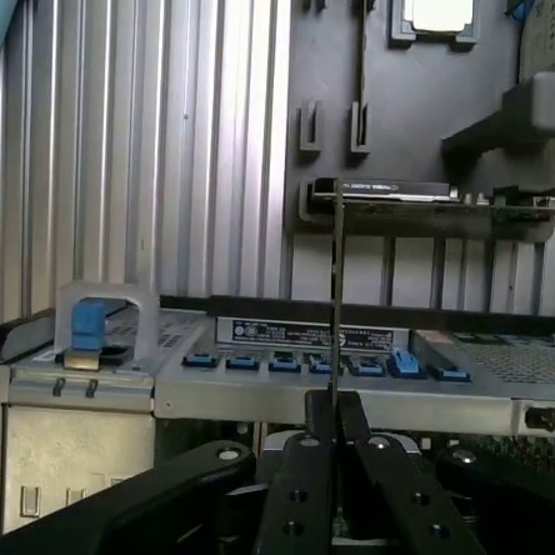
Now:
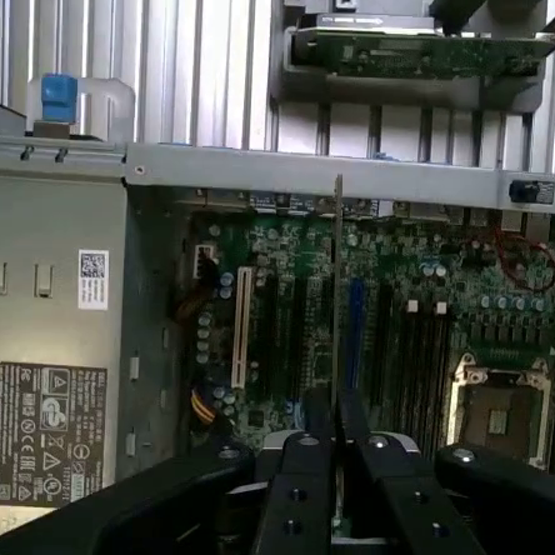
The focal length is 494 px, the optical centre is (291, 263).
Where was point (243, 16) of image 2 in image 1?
[258, 151]
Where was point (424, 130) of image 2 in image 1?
[437, 258]
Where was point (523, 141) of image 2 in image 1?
[535, 265]
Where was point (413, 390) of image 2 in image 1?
hidden
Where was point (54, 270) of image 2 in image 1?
[85, 493]
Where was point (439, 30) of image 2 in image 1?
[454, 195]
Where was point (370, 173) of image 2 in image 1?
[390, 405]
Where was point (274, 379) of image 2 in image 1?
hidden
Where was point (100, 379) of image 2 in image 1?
out of view
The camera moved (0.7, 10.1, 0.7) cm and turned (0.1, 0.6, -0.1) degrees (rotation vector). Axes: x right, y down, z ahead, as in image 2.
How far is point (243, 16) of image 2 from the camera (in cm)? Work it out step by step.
In image 1: (258, 151)
Lens distortion: small
Without the rotation = (258, 151) rotated by (-0.1, -0.6, 0.1) degrees = (253, 152)
Shift in y = 152 − 16 = 136 px
Pixels from centre = 152 − 263 = -111 px
Depth = (focal length × move down − pixels from centre × move ahead) ÷ shift = (494 × 10.1 − (-111) × 0.7) ÷ 136 = (4989.4 − (-77.7)) ÷ 136 = 5067.1 ÷ 136 = 37.3 cm
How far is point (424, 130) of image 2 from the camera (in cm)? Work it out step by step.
In image 1: (437, 258)
Lens distortion: small
Without the rotation = (437, 258) rotated by (-0.1, -0.6, 0.1) degrees = (431, 259)
Shift in y = 259 − 130 = 129 px
Pixels from centre = 259 − 263 = -4 px
Depth = (focal length × move down − pixels from centre × move ahead) ÷ shift = (494 × 10.1 − (-4) × 0.7) ÷ 129 = (4989.4 − (-2.8)) ÷ 129 = 4992.2 ÷ 129 = 38.7 cm
